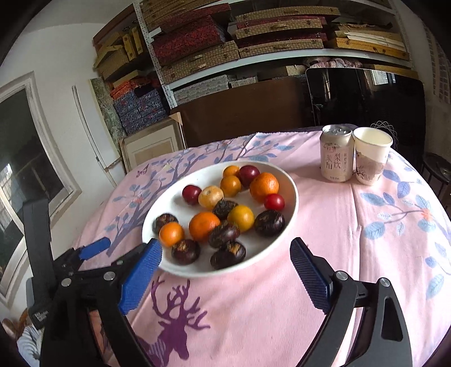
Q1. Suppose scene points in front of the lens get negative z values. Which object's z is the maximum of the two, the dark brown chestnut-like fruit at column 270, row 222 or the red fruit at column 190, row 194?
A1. the dark brown chestnut-like fruit

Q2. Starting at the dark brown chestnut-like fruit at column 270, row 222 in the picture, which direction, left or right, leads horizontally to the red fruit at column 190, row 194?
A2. left

